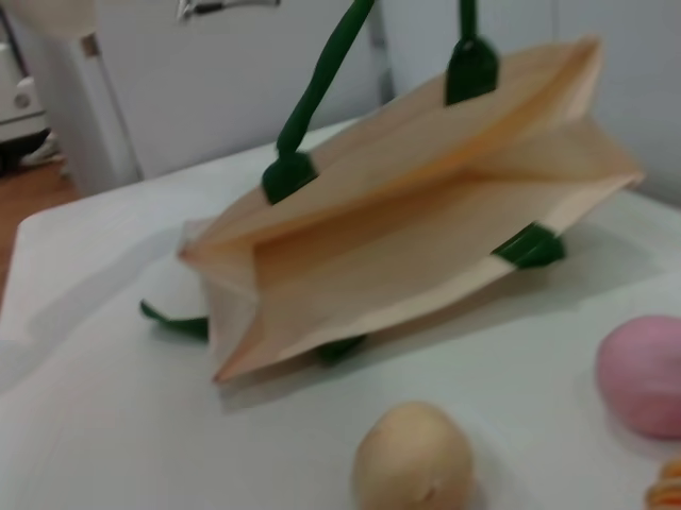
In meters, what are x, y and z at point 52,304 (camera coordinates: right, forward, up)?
(-0.250, 0.552, -0.041)

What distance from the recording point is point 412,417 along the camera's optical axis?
28.0 centimetres

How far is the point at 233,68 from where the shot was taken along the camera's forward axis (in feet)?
2.806

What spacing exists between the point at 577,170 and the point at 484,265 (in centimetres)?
10.7

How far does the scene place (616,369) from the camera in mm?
294

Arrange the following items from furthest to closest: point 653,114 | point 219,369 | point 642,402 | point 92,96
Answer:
1. point 92,96
2. point 653,114
3. point 219,369
4. point 642,402

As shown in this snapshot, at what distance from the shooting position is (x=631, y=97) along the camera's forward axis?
578mm

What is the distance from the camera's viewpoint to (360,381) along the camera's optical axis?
0.376 metres

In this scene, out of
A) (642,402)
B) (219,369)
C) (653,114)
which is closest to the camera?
(642,402)

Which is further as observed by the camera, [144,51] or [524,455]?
[144,51]

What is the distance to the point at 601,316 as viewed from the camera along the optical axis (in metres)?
0.390

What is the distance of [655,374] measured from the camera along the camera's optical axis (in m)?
0.282

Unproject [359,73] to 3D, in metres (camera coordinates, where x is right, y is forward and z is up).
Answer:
(0.017, 0.937, 0.266)

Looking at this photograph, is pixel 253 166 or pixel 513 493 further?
pixel 253 166

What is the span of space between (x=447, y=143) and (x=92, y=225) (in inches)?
16.78

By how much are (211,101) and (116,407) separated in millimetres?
546

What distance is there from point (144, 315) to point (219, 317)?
0.291 ft

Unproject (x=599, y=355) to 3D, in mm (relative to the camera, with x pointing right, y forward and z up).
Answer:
(119, 308, -47)

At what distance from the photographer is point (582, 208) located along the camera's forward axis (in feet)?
1.468

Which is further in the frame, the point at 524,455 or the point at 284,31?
the point at 284,31

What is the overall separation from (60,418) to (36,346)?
0.353 feet

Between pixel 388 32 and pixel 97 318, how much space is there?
608mm

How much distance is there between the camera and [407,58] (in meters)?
0.901
